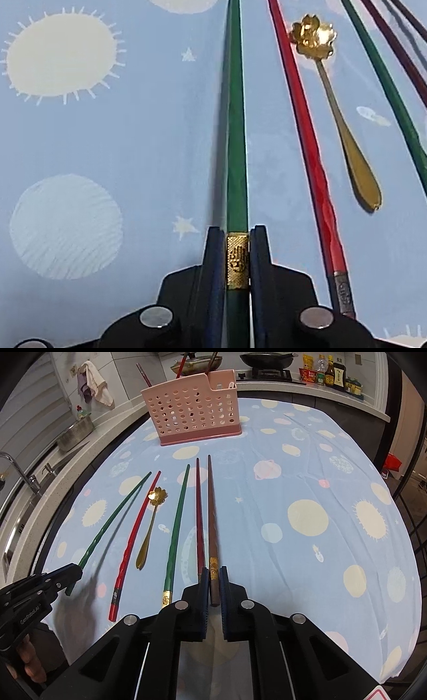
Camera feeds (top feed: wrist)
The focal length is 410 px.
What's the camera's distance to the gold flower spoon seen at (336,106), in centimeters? 20.5 cm.
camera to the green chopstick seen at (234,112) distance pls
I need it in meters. 0.180 m.
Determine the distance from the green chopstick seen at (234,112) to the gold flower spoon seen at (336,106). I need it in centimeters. 6.1 cm.
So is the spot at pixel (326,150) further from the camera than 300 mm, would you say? No.
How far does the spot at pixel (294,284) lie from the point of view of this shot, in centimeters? 9.3 cm.
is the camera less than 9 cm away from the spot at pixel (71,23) No.
